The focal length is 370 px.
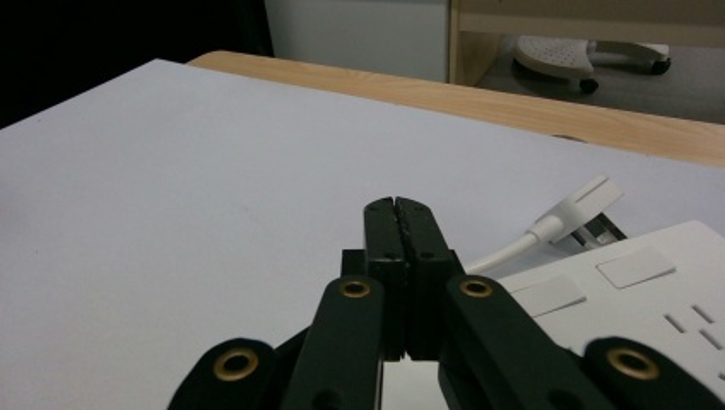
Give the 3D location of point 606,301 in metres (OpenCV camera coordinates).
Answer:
(0.102, 0.040, 0.154)

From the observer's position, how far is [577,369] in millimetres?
52

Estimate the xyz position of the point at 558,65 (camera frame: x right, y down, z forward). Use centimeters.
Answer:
(78.4, -55.5, 147.5)

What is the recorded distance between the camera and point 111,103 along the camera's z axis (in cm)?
44.1

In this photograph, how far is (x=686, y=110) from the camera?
51.01 inches

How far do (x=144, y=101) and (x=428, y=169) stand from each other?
1.167 feet

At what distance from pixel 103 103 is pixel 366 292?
1.663 feet

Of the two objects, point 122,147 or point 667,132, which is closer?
point 667,132

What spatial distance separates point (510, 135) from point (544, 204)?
0.262ft

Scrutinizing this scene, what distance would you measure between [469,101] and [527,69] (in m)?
1.522

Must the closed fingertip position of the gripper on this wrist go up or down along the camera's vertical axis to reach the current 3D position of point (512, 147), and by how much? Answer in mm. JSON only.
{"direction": "up", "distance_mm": 49}

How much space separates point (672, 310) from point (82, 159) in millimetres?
446

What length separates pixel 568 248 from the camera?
20.6cm

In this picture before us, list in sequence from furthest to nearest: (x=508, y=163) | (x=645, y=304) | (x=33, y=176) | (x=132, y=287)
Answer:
(x=33, y=176) > (x=508, y=163) > (x=132, y=287) > (x=645, y=304)

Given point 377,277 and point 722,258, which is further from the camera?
point 722,258

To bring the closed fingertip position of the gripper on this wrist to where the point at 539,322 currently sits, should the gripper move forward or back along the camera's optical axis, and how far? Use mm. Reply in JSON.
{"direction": "forward", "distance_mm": 39}

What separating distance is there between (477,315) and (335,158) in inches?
9.66

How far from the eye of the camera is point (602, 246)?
0.191 meters

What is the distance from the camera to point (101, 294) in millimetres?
223

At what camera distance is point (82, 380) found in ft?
0.601

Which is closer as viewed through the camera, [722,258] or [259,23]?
[722,258]

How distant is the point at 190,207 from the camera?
0.275 m

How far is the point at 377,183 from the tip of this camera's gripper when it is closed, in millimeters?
158

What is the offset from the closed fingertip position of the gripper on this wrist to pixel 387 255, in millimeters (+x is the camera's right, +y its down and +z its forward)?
(-4, 4, -34)

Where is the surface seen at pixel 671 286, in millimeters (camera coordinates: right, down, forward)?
(130, 34, 156)

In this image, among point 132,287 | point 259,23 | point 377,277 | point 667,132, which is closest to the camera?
point 377,277

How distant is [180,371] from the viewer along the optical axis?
181 millimetres
